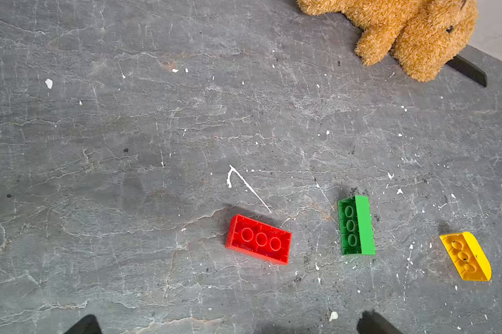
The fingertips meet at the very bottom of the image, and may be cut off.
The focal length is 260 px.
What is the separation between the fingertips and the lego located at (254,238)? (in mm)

173 mm

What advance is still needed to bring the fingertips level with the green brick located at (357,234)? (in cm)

18.8 cm

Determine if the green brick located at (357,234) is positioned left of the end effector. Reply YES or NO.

NO

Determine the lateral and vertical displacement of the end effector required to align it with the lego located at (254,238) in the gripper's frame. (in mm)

24 mm right, 79 mm down

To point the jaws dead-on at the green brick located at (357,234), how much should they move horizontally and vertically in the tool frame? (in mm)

147 mm right, 100 mm down

